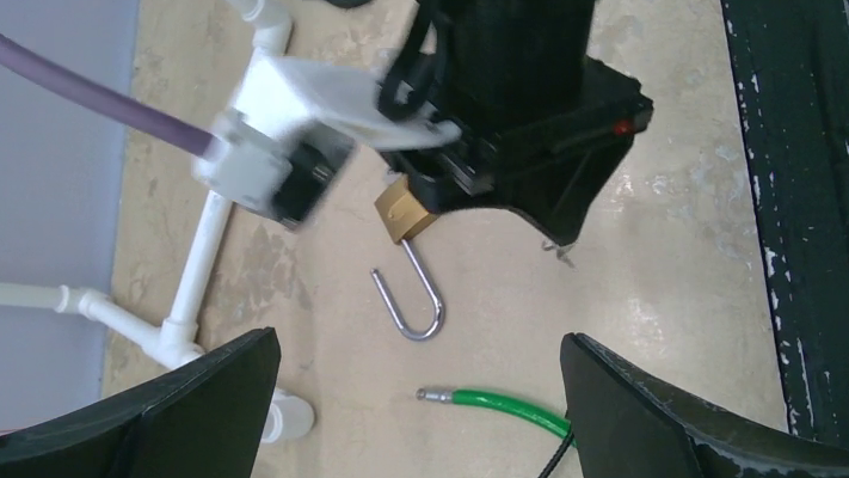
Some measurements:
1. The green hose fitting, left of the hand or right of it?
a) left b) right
b)
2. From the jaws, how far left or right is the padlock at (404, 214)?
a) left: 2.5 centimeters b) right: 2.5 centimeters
a)
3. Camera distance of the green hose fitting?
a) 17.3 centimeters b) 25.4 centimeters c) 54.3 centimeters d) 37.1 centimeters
d)
